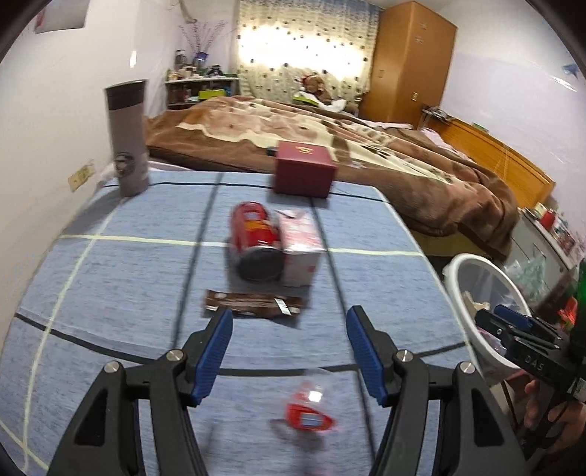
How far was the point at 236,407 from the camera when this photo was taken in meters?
0.14

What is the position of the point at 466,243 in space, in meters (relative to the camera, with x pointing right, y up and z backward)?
(0.749, -0.011, -0.785)

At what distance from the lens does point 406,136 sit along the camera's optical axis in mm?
1532

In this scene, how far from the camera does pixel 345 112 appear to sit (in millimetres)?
2213

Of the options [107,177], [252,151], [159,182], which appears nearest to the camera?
[159,182]

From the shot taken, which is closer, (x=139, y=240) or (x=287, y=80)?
(x=139, y=240)

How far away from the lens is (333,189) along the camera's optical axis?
43.8cm

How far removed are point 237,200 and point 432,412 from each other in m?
0.38

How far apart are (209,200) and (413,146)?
1154 mm

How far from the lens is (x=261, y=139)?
2.557ft

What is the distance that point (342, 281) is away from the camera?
0.849ft

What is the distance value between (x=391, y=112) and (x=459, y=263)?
6.545 feet

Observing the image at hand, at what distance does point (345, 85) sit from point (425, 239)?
2312 mm

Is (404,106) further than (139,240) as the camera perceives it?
Yes

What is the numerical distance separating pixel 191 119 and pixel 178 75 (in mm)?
1679

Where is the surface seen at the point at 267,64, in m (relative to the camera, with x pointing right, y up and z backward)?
(-0.264, 1.929, -2.008)

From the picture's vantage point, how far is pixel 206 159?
1.809 feet

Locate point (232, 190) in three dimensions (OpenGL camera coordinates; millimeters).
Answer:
(-103, 81, -377)

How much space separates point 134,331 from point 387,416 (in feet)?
0.79

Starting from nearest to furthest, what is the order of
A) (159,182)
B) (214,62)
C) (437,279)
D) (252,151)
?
(437,279), (159,182), (252,151), (214,62)

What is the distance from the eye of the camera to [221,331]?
9.5 cm

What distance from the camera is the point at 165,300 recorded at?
0.651 feet

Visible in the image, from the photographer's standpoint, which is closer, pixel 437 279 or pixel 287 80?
pixel 437 279
